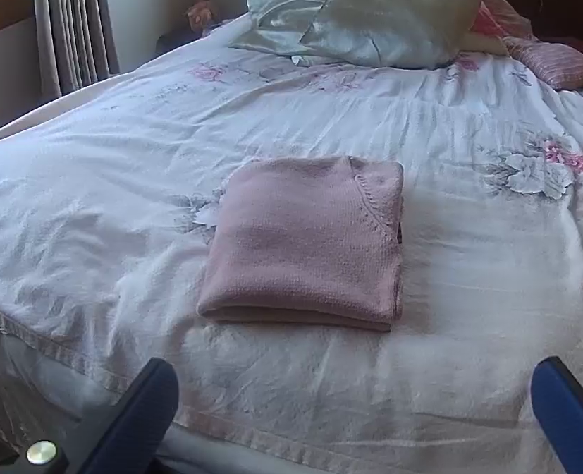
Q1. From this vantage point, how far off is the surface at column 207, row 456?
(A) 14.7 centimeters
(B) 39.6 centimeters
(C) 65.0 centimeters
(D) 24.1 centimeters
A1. B

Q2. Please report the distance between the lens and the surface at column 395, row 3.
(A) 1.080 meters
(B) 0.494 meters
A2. A

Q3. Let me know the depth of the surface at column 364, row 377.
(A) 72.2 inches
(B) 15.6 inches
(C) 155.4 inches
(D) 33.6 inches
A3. B

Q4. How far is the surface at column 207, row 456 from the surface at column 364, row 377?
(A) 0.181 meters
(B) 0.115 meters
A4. A

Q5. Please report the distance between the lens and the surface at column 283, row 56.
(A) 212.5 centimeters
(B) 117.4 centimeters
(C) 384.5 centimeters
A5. B

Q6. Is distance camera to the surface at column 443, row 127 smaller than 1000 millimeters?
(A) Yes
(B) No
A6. A

